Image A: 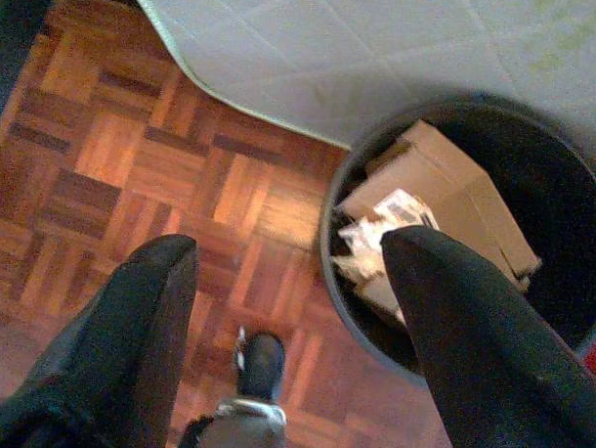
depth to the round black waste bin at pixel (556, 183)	43.3 centimetres
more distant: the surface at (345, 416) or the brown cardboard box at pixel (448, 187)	The surface at (345, 416)
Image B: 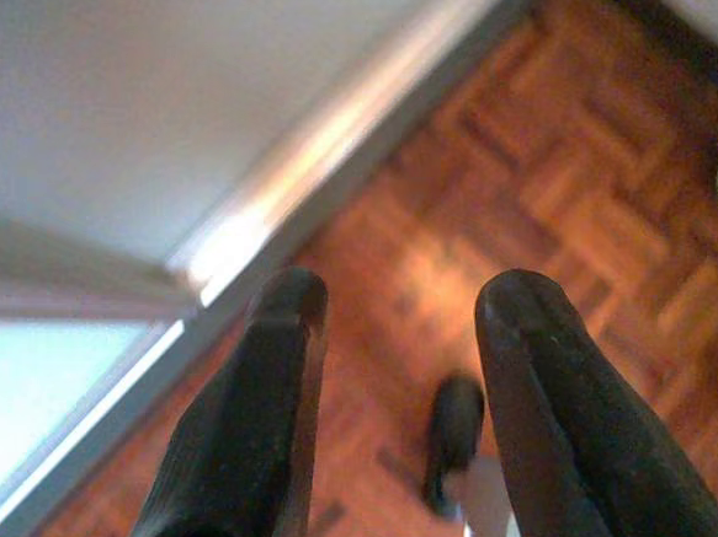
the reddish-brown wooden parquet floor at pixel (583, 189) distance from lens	73.2 centimetres
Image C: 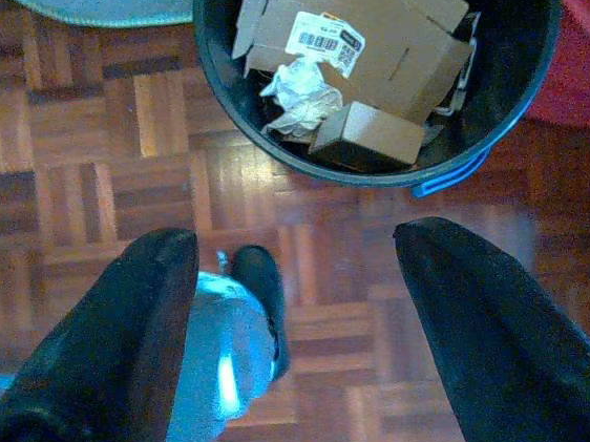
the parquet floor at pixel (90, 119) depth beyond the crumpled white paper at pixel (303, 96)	19.2 centimetres
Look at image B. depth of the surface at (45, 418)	61.2 centimetres
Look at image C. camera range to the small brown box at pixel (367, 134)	38.8 centimetres
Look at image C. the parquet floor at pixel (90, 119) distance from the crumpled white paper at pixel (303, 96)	37.8 centimetres
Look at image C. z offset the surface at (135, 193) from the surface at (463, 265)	58.0 centimetres
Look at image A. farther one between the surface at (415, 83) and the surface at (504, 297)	The surface at (415, 83)
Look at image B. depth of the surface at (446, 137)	74.9 centimetres
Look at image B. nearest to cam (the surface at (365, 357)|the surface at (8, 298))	The surface at (8, 298)
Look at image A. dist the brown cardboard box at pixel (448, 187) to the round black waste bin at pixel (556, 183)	11.1 centimetres
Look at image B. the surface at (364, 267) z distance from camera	72.3 centimetres
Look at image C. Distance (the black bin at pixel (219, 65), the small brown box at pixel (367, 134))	14.5 centimetres
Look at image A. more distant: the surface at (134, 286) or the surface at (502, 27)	The surface at (502, 27)
